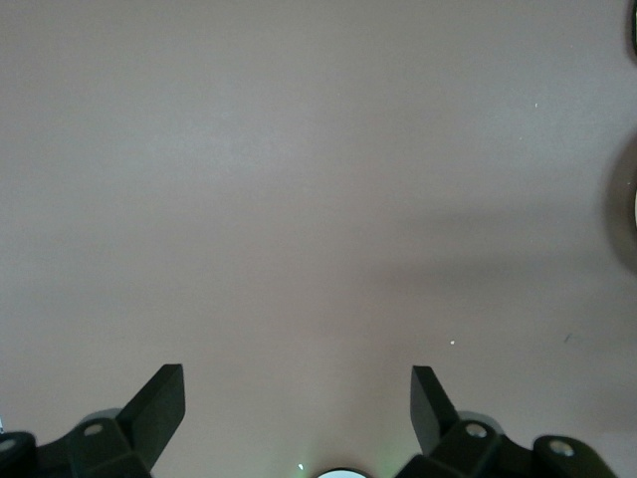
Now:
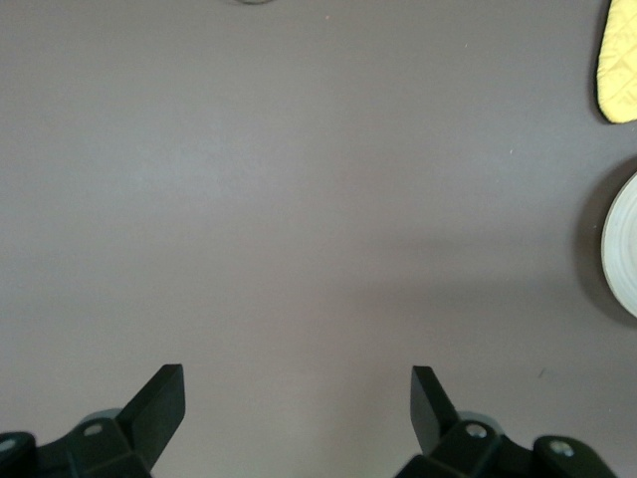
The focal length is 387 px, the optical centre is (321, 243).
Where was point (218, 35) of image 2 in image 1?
out of view
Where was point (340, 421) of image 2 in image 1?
[359, 388]
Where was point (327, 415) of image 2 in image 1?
[346, 382]
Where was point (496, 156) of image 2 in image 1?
[519, 111]
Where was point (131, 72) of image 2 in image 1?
[138, 39]
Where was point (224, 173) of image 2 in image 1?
[235, 140]
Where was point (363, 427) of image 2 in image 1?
[383, 394]
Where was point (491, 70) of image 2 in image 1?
[514, 16]
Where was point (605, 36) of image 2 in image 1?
out of view
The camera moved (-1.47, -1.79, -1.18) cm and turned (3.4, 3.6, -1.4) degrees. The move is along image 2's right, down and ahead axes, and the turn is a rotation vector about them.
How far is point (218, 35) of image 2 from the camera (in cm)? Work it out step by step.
Same point in image 1: out of view, so can't triangulate
Estimated depth ≈ 60.0 cm
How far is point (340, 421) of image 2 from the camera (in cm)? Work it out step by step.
Same point in image 1: (359, 388)
Lens distortion: small
Without the rotation = (359, 388) rotated by (-3.4, -3.6, 1.4) degrees = (331, 415)
Shift in x = 331 - 340 = -9 px, too small to triangulate
Estimated depth ≈ 66.8 cm
